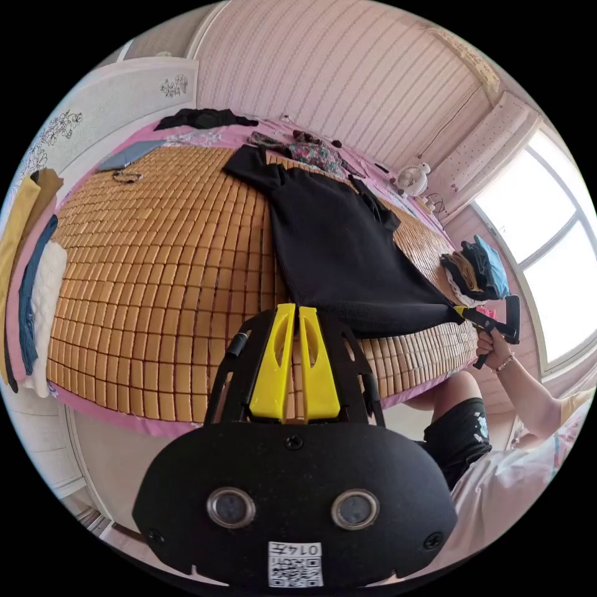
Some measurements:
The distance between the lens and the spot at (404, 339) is 394 millimeters.
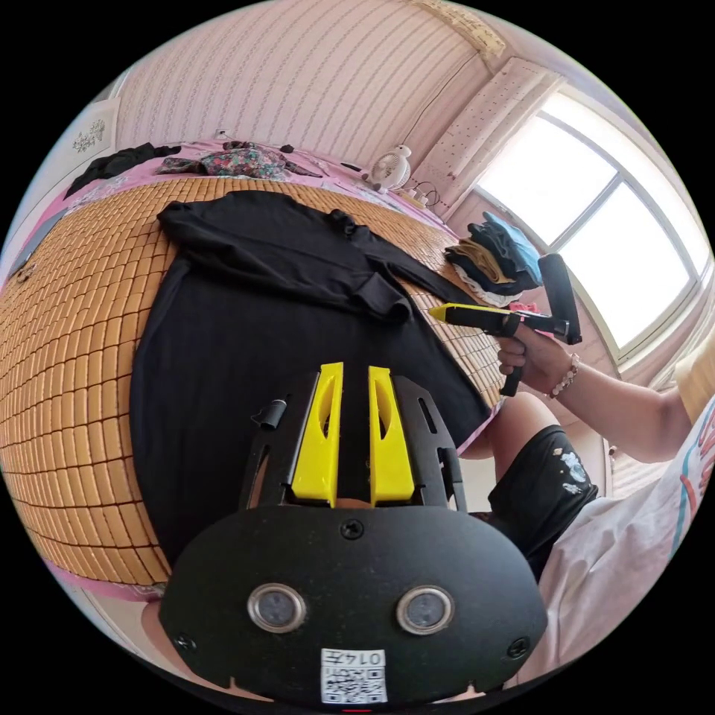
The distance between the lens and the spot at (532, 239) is 1219 millimeters.
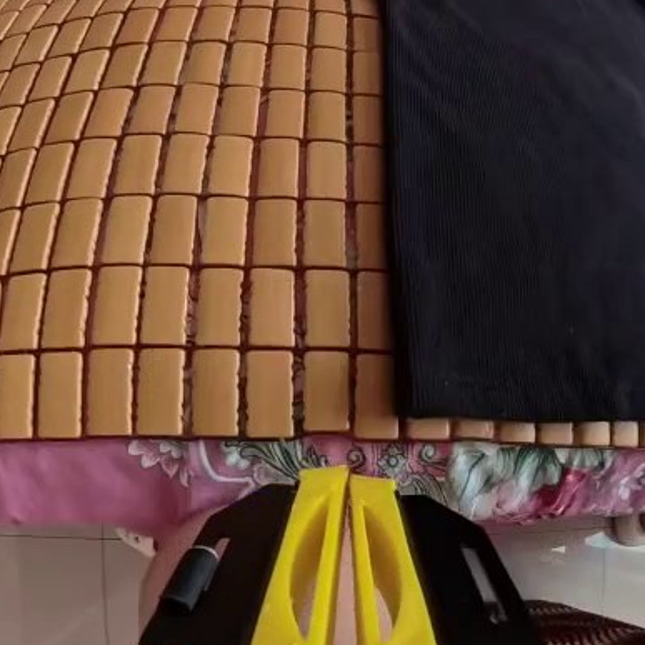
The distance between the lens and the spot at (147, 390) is 214 millimeters.
